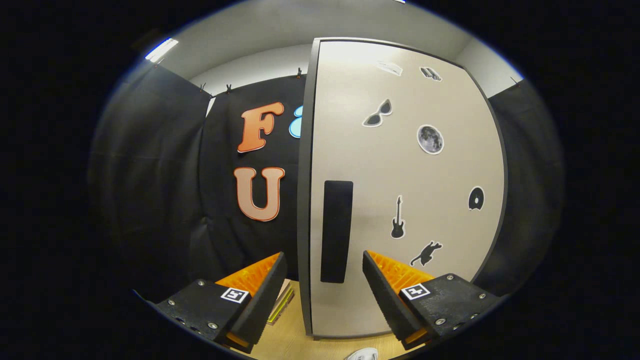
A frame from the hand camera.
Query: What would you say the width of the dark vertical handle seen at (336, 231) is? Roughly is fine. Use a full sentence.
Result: Width-wise, the dark vertical handle seen at (336, 231) comes in at 0.03 m.
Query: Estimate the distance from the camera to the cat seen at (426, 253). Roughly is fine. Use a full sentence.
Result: From the lens, the cat seen at (426, 253) is about 0.19 m away.
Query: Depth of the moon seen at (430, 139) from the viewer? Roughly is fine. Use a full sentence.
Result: In this image, the depth of the moon seen at (430, 139) is roughly 0.18 m.
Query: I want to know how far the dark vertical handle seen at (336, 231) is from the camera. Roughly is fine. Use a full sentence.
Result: The dark vertical handle seen at (336, 231) sits 0.17 m from the camera.
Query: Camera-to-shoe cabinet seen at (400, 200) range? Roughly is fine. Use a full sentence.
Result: Relative to the camera, the shoe cabinet seen at (400, 200) sits at a depth of 0.19 m.
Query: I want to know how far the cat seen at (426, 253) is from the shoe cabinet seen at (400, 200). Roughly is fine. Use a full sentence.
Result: A straight line from the cat seen at (426, 253) to the shoe cabinet seen at (400, 200) would be 0.11 m long.
